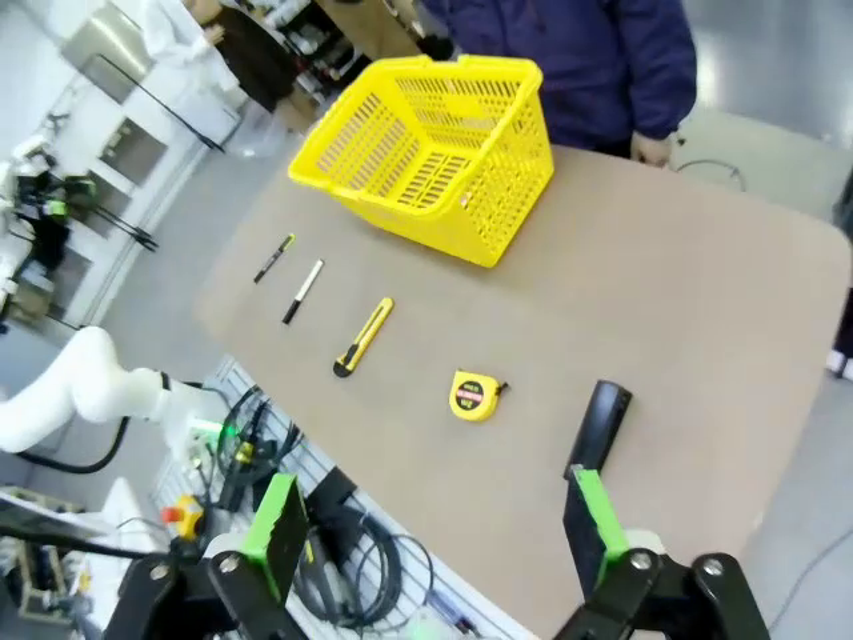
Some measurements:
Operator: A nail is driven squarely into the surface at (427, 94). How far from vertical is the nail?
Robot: ~82°.
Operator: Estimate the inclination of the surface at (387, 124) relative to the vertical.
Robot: ~6°.
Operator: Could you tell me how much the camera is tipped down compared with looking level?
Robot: ~50°.
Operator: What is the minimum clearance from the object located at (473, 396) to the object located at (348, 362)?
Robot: ~17.6 cm.
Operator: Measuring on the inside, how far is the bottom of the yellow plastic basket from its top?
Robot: ~18.6 cm.
